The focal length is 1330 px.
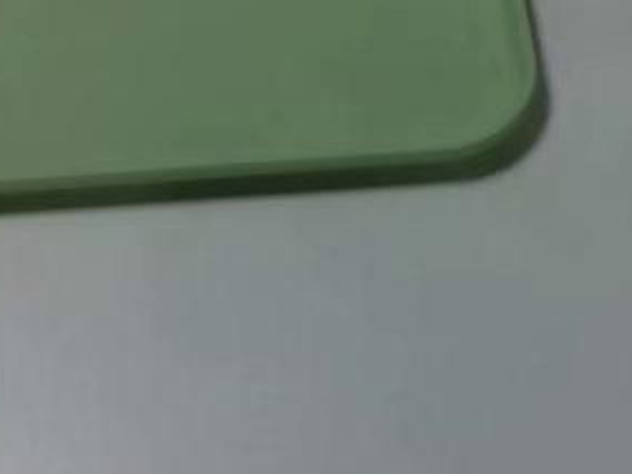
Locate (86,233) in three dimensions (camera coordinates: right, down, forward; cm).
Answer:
(-6.8, -0.1, 40.0)

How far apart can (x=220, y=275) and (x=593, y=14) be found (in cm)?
14.8

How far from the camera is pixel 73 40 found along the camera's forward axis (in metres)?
0.432

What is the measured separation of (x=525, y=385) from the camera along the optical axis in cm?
36.8

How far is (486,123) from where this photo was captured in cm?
40.6

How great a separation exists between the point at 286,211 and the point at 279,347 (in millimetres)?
44

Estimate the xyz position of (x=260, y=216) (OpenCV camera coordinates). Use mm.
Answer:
(-17, -6, 399)

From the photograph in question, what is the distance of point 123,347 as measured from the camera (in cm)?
38.2

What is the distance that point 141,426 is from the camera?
371mm

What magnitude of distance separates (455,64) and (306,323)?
0.323 ft

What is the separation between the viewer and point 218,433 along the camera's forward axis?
368 millimetres

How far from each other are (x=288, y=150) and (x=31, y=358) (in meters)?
0.096

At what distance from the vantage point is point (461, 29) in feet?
1.390

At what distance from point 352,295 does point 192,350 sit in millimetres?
48

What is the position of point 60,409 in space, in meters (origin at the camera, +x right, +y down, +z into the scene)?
(-0.070, 0.047, 0.375)

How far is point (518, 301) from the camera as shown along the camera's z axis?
380 millimetres

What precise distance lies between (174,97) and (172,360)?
88mm

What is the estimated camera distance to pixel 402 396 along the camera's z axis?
0.369m
